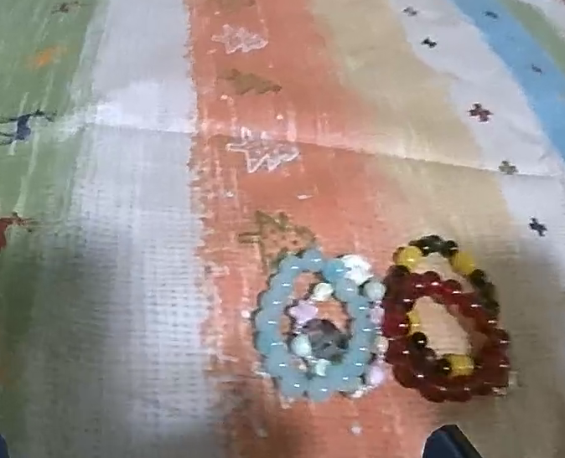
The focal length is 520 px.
**From where this photo was taken, how far away is the surface at x=469, y=286?
[A] 11.0 inches
[B] 19.1 inches
[C] 6.4 inches**
A

**How far does the camera sit from the surface at x=223, y=127?
[A] 55.3 inches
[B] 26.0 inches
[C] 12.2 inches**
C

**Can you tell me whether the surface at x=367, y=68 or the surface at x=47, y=196 is closer to the camera?
[A] the surface at x=47, y=196
[B] the surface at x=367, y=68**
A

**For this image, determine the depth of the surface at x=100, y=334.
[A] 8.2 inches
[B] 3.9 inches**
A

**What's the camera depth reading for the surface at x=128, y=384?
[A] 7.7 inches
[B] 11.7 inches**
A

**I want to know how far the surface at x=128, y=20 is from the camera.
[A] 14.5 inches
[B] 21.8 inches
[C] 32.8 inches
[D] 9.6 inches**
A

